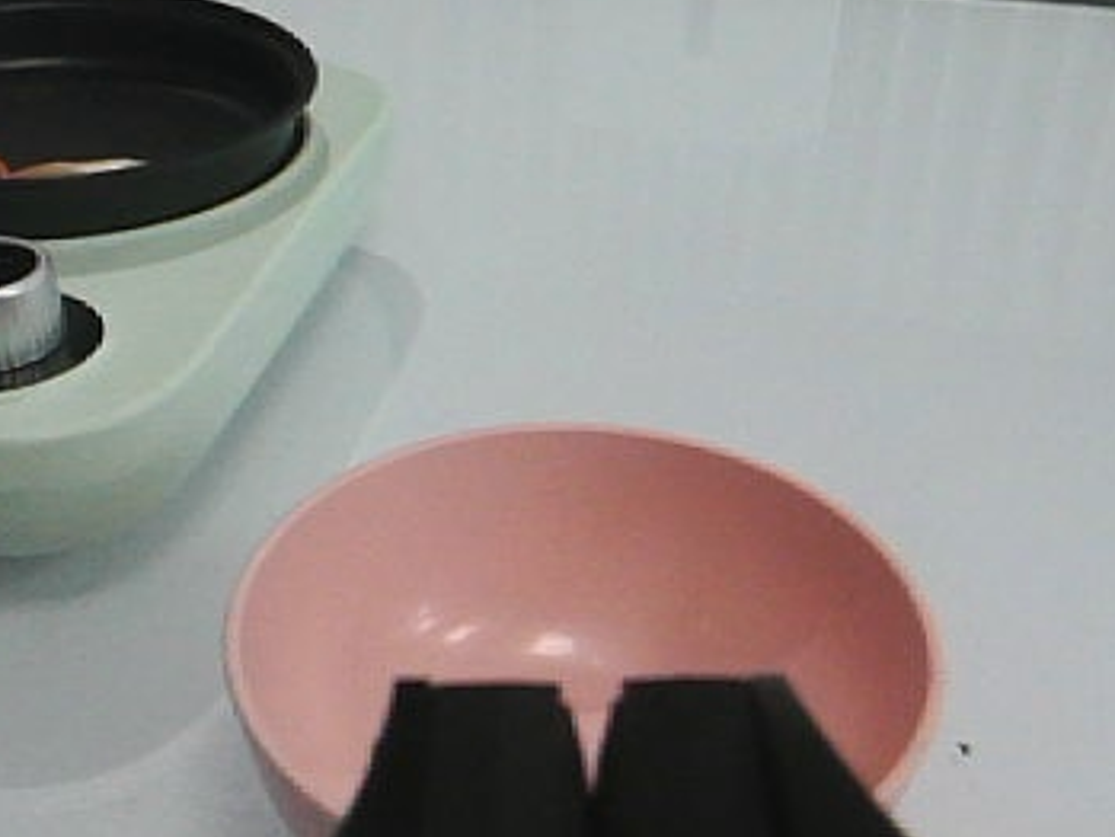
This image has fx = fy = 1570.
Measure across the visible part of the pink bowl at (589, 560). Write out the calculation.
Actual size ≈ 13.5 cm
Edge pixels: (229, 654), (916, 593)
Apparent size = √((916 − 229)² + (654 − 593)²) = 690 px
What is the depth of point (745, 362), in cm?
51.0
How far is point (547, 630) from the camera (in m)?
0.365
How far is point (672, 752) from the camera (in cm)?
10.6
